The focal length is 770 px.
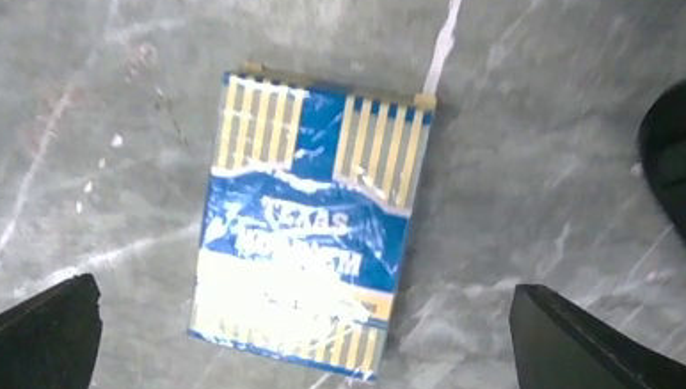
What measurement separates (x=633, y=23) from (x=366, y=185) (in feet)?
0.307

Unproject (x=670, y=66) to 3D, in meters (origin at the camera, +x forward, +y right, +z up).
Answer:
(0.234, 0.099, 0.039)

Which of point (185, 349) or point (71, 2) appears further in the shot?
point (185, 349)

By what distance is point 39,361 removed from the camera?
0.388ft

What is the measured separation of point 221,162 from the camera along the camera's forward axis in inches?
9.50

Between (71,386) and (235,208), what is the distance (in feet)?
0.375

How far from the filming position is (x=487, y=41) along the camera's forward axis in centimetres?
24.1

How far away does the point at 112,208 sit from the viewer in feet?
0.901

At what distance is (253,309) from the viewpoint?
0.251 meters

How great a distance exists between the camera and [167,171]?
268 mm

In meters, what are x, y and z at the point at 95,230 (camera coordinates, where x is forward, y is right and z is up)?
(0.278, -0.090, -0.013)

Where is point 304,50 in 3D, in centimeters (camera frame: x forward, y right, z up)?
(25.0, -1.3, 4.7)

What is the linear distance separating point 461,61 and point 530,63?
0.070ft

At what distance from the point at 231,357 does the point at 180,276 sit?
0.117 ft

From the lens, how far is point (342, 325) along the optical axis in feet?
0.812

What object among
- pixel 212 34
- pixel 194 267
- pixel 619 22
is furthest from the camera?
pixel 194 267

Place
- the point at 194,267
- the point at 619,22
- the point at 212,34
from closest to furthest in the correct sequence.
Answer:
the point at 619,22 → the point at 212,34 → the point at 194,267

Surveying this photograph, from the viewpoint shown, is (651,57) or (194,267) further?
(194,267)

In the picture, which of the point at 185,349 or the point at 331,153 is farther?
the point at 185,349

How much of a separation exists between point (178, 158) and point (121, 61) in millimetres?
38

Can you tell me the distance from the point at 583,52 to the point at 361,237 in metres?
0.088

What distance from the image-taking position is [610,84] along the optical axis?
238mm

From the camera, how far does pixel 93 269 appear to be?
0.924 feet
